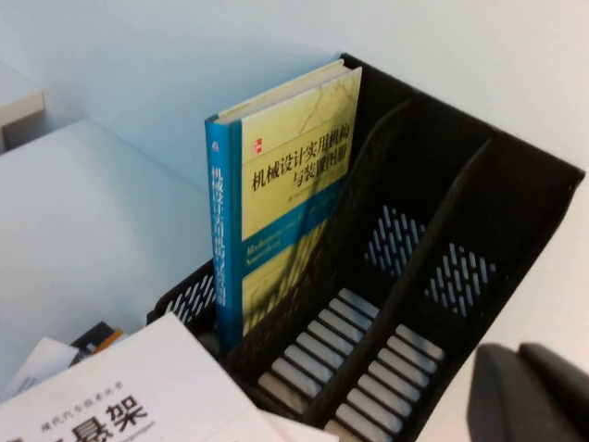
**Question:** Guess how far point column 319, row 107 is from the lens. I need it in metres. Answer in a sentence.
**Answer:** Point column 319, row 107 sits 0.501 meters from the camera.

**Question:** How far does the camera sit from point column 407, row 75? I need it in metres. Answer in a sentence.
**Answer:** The estimated depth of point column 407, row 75 from the camera is 0.539 meters.

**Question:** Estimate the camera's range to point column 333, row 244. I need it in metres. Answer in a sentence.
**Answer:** Looking through the camera, point column 333, row 244 is about 0.578 meters away.

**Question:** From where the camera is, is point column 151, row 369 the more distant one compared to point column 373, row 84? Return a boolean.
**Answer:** False

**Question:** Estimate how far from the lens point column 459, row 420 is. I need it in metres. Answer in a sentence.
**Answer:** In this image, the depth of point column 459, row 420 is roughly 0.585 meters.

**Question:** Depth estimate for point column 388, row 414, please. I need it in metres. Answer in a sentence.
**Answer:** Looking through the camera, point column 388, row 414 is about 0.567 meters away.

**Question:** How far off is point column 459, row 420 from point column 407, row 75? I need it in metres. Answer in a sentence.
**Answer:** The actual distance between point column 407, row 75 and point column 459, row 420 is close to 0.354 meters.

